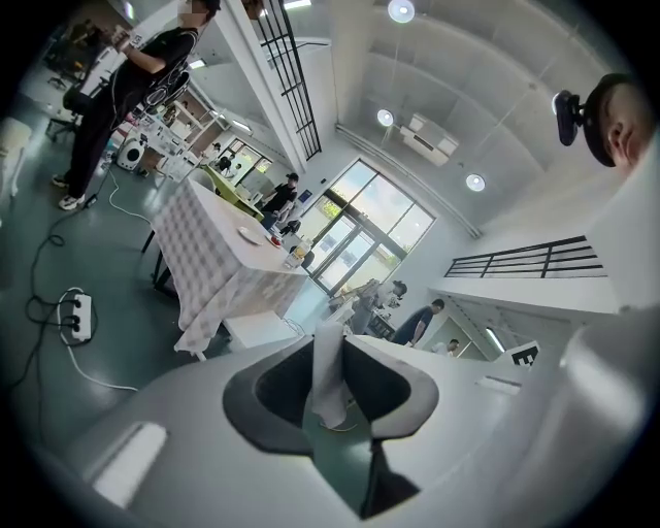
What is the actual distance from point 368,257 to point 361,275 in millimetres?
639

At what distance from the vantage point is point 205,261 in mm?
464

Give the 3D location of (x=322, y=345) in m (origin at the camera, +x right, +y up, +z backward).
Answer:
(-0.005, -0.057, -0.098)

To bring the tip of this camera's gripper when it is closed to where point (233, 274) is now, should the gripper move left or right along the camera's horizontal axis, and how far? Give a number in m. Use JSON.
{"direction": "left", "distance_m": 0.308}

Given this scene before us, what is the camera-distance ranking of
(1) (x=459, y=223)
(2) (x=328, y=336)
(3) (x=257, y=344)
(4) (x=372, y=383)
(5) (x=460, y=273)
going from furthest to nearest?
1. (1) (x=459, y=223)
2. (5) (x=460, y=273)
3. (3) (x=257, y=344)
4. (2) (x=328, y=336)
5. (4) (x=372, y=383)

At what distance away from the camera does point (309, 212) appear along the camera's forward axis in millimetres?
5153

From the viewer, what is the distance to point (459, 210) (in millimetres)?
4021

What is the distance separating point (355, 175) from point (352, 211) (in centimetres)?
137.4

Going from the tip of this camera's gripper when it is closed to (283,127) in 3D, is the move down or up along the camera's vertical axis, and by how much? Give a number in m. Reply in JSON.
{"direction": "up", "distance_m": 3.384}

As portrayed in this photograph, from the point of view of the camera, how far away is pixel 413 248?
4561 mm

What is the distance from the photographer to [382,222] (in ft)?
16.070

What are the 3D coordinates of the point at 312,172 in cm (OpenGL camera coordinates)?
(-59.1, 313.1, -499.8)

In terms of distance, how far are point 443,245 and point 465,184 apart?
86.17 inches

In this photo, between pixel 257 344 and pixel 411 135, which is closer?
pixel 257 344

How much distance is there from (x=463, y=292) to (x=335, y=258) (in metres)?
3.740

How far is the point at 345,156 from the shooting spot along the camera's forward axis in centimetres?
491.4

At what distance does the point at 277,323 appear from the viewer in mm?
890

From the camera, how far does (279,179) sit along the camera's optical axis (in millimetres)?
4834

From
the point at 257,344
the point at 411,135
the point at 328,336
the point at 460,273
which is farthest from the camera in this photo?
the point at 460,273

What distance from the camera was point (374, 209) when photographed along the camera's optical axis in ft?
16.205

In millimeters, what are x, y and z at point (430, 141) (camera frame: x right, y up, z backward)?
(2704, 3237, -3127)

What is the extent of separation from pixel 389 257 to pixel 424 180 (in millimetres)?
2731

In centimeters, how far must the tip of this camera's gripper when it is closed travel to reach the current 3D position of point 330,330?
1.3

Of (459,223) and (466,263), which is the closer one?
(466,263)

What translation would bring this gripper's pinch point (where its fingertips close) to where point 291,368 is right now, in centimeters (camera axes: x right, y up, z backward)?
(-3.0, -0.9, 3.1)

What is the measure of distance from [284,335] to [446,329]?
541.2 centimetres

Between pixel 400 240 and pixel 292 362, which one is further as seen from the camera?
pixel 400 240
